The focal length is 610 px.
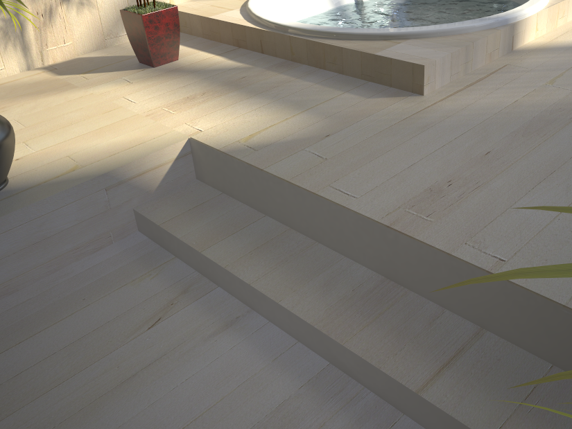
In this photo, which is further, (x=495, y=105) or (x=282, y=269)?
(x=495, y=105)

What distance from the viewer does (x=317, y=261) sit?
5.95ft

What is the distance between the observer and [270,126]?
88.4 inches

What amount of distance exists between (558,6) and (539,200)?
67.0 inches

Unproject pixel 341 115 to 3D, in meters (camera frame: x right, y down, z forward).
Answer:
(0.21, -0.37, 2.28)

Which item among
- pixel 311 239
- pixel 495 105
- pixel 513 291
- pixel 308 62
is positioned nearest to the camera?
pixel 513 291

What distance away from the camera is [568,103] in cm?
219

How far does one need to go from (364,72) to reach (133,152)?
1023 millimetres

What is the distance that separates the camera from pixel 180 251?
201cm

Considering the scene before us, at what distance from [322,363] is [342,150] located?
74cm

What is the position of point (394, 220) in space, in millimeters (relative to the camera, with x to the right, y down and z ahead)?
(292, 15, 1654)

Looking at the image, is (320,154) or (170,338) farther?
(320,154)

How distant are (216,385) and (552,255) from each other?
0.88m

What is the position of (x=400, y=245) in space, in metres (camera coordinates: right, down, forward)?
(0.30, 0.08, 1.62)

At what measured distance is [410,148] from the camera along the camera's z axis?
2.00 meters

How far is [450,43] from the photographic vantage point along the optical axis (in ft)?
8.22

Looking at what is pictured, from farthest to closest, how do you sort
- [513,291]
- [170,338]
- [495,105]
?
[495,105]
[170,338]
[513,291]

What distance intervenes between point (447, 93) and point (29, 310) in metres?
1.67

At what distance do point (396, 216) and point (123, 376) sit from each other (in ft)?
2.73

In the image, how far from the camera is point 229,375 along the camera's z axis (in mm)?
1598

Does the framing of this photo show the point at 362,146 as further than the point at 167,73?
No

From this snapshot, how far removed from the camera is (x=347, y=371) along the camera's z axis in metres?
1.55

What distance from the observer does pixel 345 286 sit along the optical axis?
5.60 feet
